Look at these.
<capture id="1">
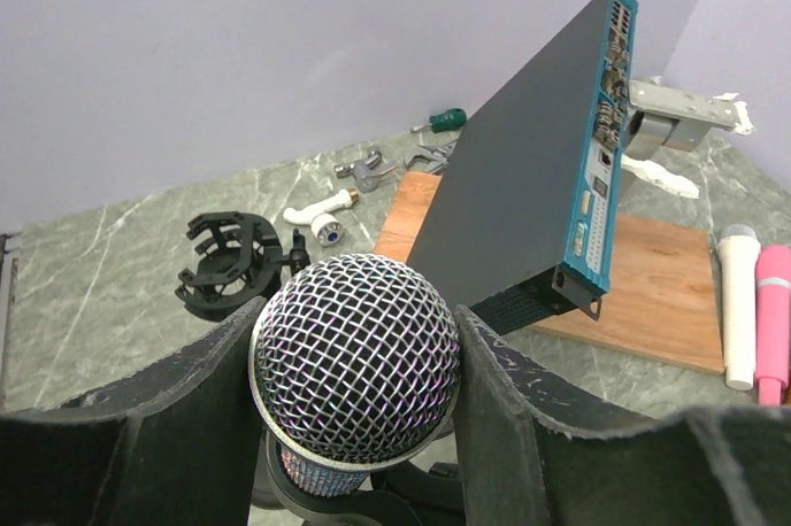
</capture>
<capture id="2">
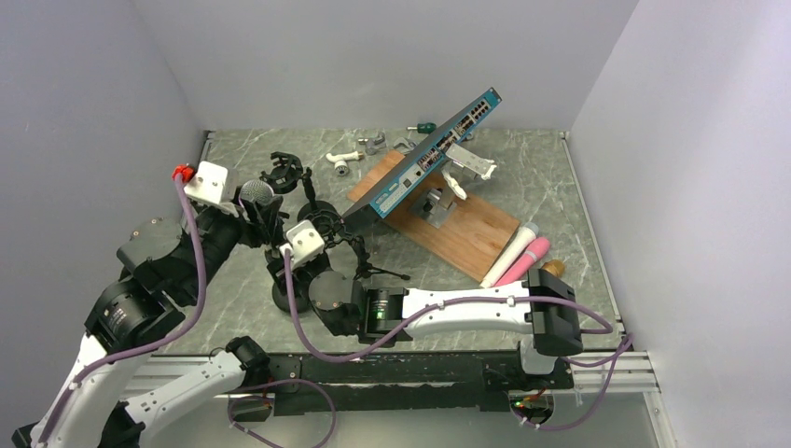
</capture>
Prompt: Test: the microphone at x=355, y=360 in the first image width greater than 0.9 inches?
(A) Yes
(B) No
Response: (A)

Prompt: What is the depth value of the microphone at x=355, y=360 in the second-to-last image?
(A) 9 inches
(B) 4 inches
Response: (B)

